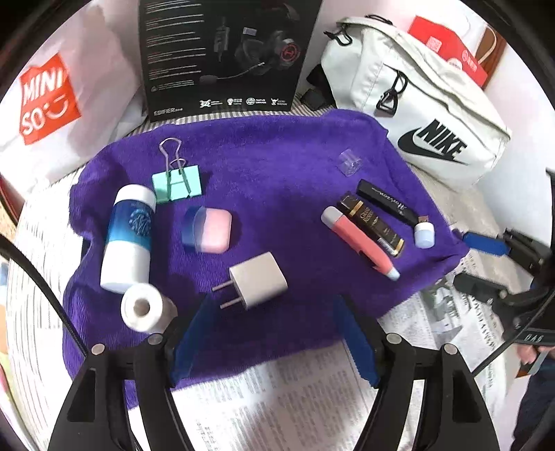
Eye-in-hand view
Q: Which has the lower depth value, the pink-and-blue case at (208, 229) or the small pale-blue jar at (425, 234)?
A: pink-and-blue case
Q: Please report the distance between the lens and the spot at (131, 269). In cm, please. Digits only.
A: 10.9
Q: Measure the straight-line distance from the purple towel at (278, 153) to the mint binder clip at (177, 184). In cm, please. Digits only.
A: 11.2
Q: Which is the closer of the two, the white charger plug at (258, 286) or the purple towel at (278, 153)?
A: white charger plug
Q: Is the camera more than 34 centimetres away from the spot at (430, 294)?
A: No
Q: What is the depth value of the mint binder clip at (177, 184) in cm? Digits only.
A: 16.4
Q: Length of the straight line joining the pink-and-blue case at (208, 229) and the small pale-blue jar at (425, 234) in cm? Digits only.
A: 20.6
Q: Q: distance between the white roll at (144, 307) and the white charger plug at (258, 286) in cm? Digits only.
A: 7.1
